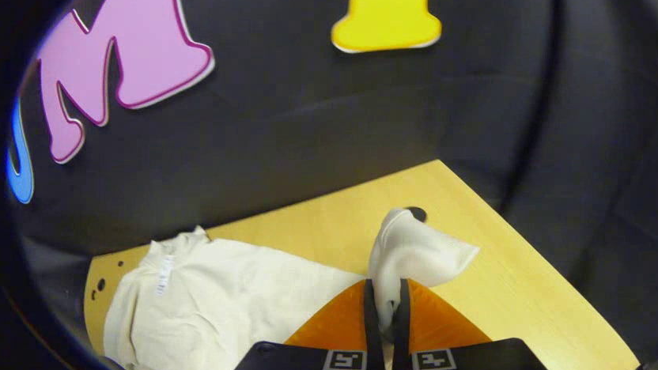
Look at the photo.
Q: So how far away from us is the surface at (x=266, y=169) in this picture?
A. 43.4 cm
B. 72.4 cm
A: A.
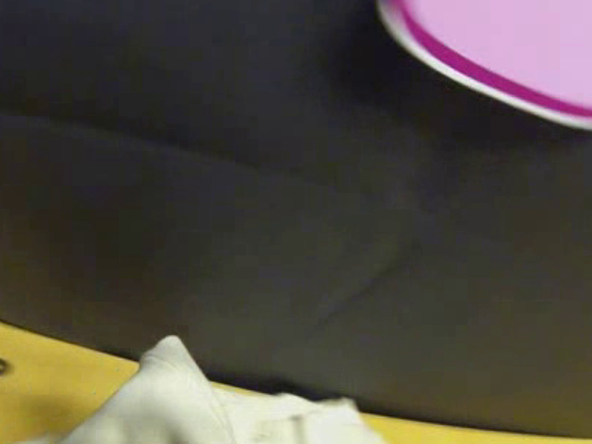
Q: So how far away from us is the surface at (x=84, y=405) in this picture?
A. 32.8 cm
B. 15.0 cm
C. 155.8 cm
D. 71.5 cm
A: A.
